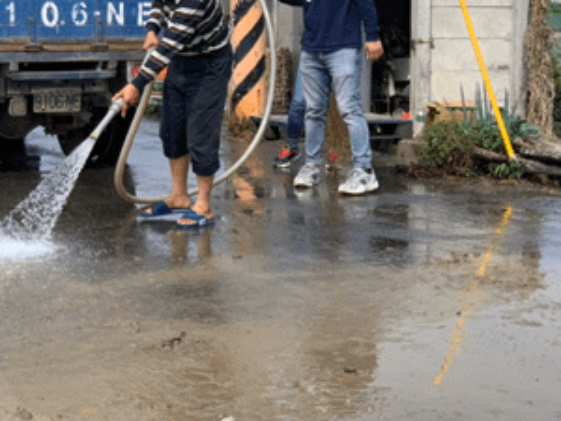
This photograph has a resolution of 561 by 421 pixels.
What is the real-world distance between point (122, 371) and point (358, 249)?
2813 millimetres

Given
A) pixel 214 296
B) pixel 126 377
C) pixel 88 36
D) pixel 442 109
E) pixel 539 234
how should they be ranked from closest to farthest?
pixel 126 377, pixel 214 296, pixel 539 234, pixel 88 36, pixel 442 109

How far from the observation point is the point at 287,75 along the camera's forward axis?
573 inches

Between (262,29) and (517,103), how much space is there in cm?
264

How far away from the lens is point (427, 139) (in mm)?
11387

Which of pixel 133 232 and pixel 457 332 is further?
pixel 133 232

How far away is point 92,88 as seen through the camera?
1130 cm

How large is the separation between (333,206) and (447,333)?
11.9ft

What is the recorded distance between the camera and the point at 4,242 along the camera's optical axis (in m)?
8.24

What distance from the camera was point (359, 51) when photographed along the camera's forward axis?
33.7ft

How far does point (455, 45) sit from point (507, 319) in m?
7.27

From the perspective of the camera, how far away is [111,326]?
241 inches

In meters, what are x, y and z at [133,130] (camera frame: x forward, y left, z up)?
(9.12, 0.96, 0.53)

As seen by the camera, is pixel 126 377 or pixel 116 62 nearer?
pixel 126 377

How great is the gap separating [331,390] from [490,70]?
28.4 ft

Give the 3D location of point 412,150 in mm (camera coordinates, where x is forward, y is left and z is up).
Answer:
(12786, -1214, 551)

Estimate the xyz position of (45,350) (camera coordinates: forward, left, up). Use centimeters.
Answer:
(569, 96, -57)

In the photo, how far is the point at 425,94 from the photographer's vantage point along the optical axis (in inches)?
521

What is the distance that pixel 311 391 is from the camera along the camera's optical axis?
512 centimetres

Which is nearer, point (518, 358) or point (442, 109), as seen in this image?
point (518, 358)

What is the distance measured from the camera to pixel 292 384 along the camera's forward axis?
5.21m

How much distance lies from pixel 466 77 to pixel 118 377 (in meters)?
8.59

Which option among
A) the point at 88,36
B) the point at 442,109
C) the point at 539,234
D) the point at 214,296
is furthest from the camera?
the point at 442,109
